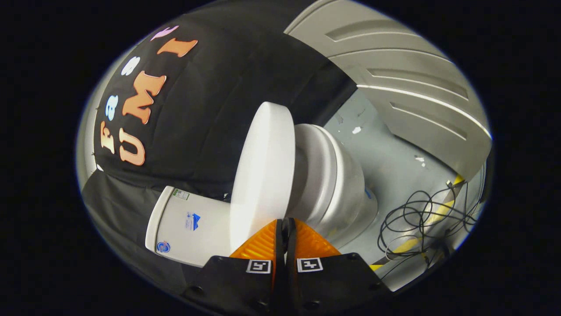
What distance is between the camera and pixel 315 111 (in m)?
1.16

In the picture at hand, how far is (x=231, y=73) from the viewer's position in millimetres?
740

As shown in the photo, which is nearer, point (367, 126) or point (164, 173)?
point (367, 126)

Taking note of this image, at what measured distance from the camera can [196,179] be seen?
1.13 m

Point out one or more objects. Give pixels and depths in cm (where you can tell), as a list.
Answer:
- floor (385, 162): 58.6 cm
- bowl (332, 184)
- lid (263, 175)

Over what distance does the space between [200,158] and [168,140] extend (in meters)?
0.34

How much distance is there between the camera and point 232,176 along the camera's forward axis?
1.28m

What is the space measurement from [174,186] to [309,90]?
5.246 ft

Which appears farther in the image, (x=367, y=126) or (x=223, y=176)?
(x=223, y=176)

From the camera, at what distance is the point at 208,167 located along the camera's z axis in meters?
1.12

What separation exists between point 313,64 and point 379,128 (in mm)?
767

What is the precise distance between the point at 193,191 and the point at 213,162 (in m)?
0.45

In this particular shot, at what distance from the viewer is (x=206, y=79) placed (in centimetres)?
69.8

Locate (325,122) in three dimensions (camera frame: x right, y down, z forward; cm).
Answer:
(38.7, -41.2, 124.3)

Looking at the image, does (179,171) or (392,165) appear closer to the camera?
(392,165)

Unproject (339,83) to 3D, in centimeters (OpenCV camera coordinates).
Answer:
(50.5, -80.5, 103.0)

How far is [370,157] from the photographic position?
0.69m

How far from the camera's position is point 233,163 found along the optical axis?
119.4cm
